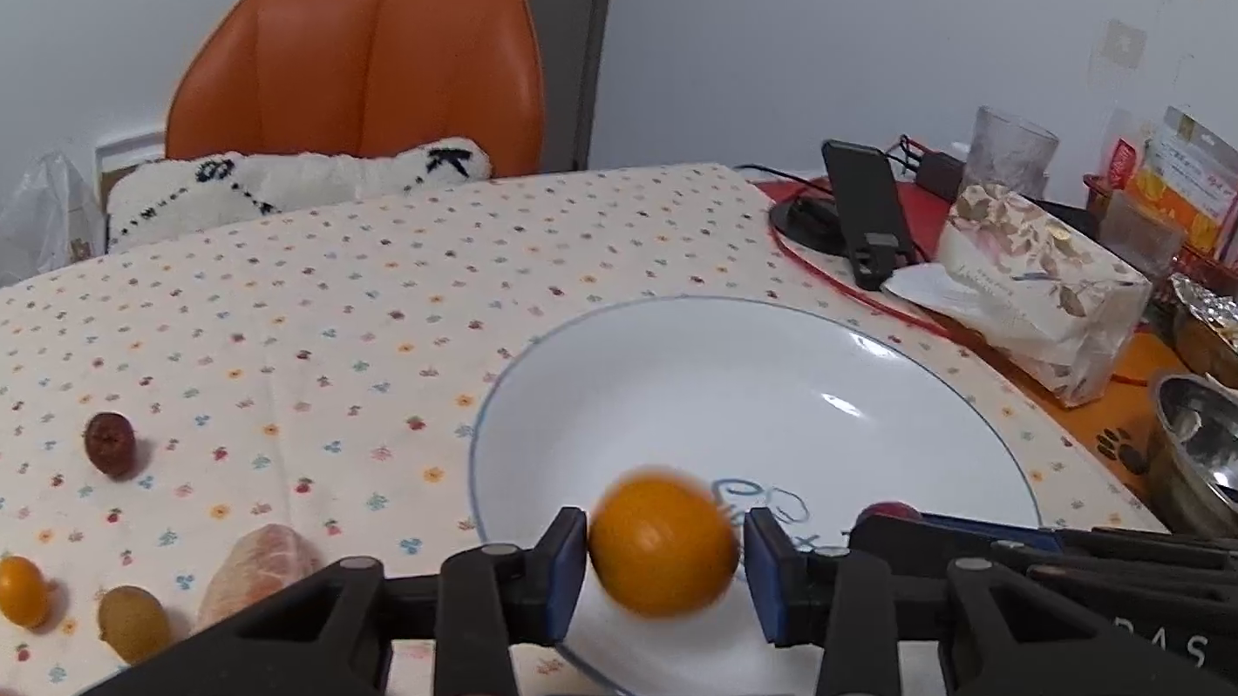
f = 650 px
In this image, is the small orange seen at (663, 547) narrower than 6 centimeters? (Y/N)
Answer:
Y
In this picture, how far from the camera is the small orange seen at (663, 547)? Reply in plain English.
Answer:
The depth is 13.4 centimeters.
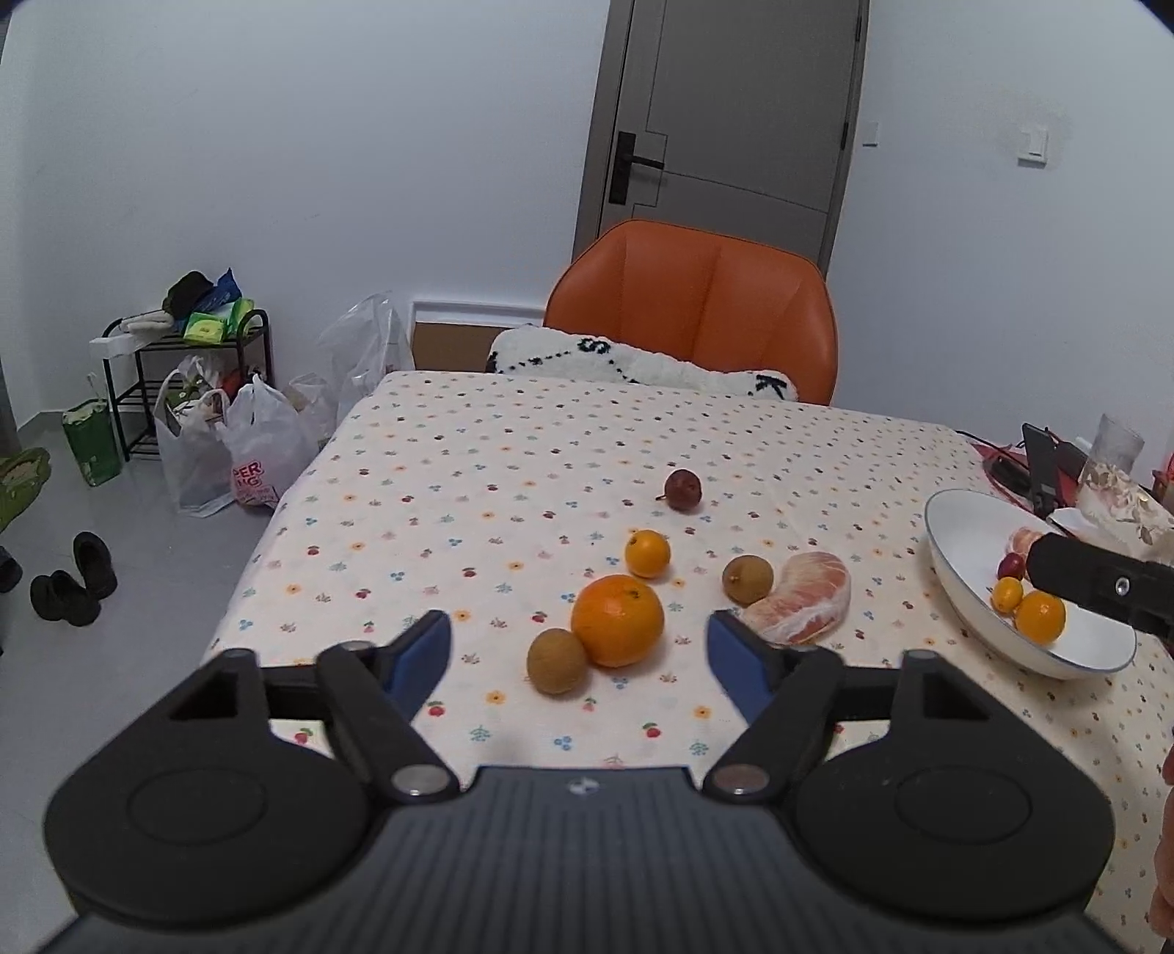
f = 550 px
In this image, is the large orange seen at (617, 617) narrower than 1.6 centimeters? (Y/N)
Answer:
N
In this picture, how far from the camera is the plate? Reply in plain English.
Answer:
The depth is 34.7 centimeters.
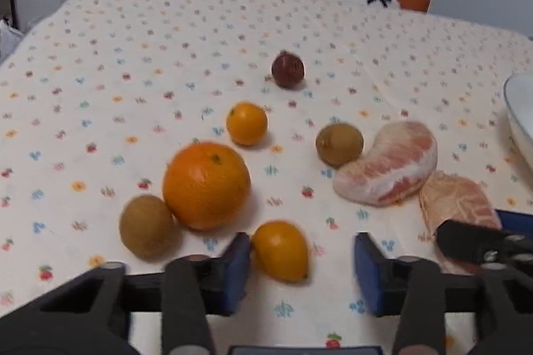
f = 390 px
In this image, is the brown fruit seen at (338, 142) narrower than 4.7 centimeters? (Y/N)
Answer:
Y
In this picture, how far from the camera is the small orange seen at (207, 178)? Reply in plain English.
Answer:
The depth is 16.3 centimeters.
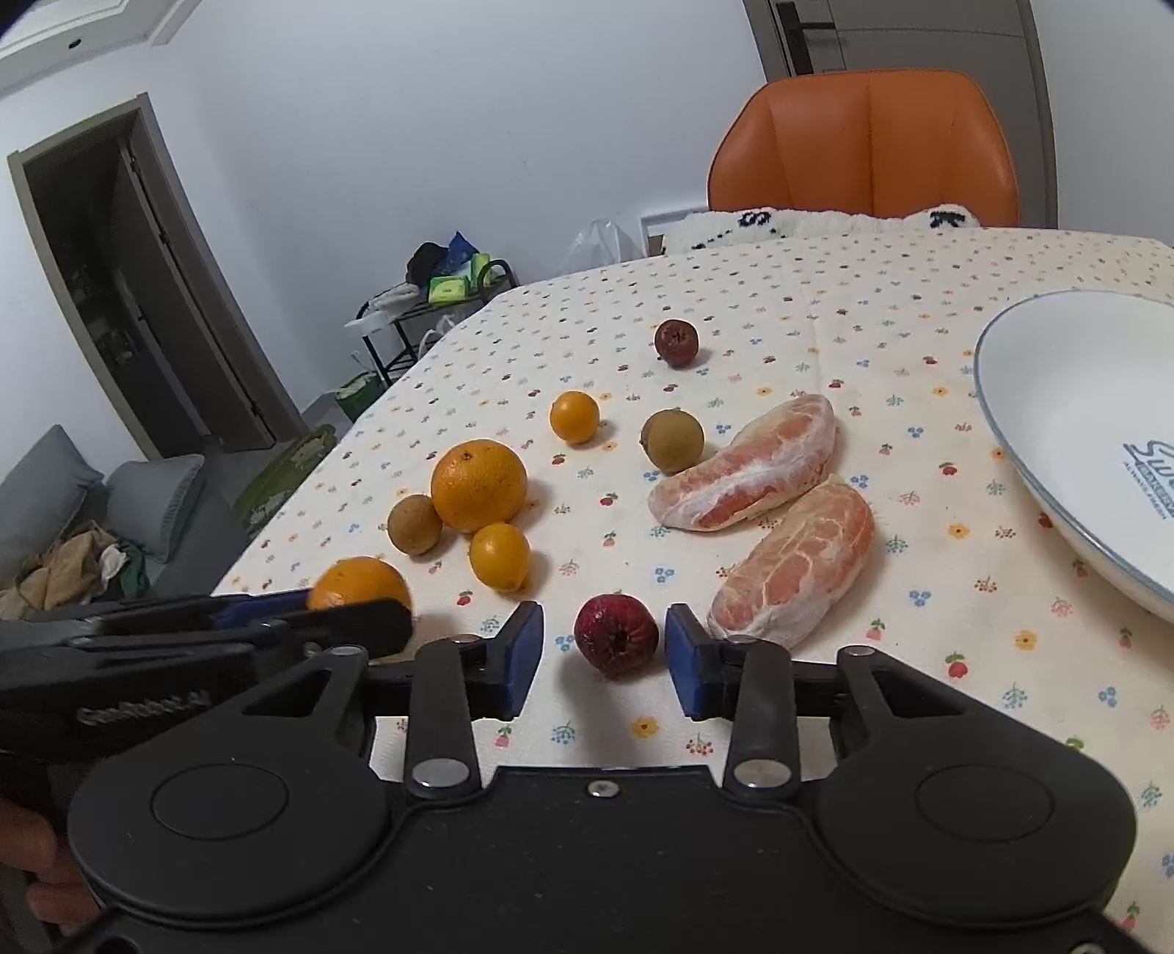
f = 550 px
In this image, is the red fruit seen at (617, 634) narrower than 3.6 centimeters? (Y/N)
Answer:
Y
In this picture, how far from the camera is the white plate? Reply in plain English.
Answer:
The depth is 16.9 centimeters.
